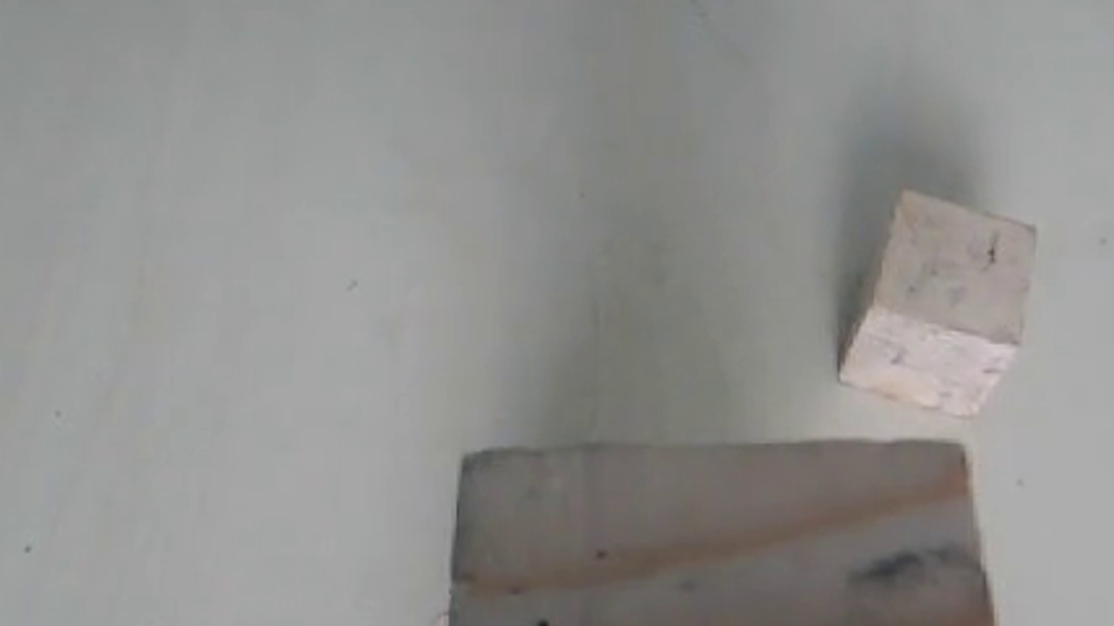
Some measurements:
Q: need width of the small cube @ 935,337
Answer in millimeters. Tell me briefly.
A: To fit around the small cube @ 935,337, the fingers should spread 41 mm.
